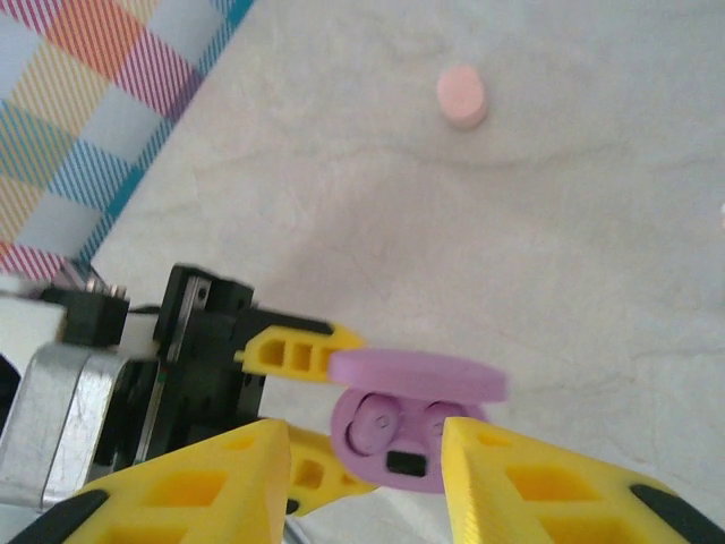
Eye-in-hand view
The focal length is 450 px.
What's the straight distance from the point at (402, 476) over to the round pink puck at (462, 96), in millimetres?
353 mm

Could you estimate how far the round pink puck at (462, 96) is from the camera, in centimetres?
41.0 cm

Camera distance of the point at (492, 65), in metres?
0.431 m

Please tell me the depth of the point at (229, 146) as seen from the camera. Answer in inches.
22.5 in

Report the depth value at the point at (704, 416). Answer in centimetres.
29.8 cm

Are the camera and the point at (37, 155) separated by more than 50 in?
no

